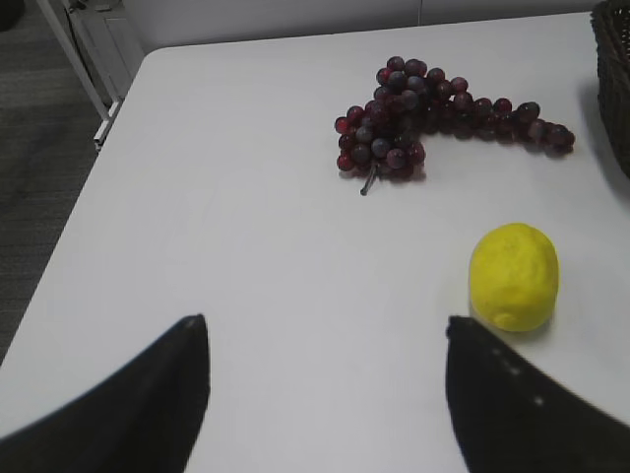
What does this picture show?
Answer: A white table with a bunch of dark red grapes, a yellow fruit-like object and part of a dark basket-like item at the right edge, seen past two blurry dark gripper fingers.
Please compute the straight-line distance between the yellow-green lemon at (512, 275) and the spot at (20, 419). Measure in metres. Tell me briefly.
Answer: About 0.335 meters, straight-line.
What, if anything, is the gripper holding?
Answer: Nothing.
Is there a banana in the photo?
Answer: No, there isn't.
Estimate the camera's range to the yellow-green lemon at (512, 275). Measure in metres. Tell me briefly.
Answer: Somewhere near 0.304 meters.
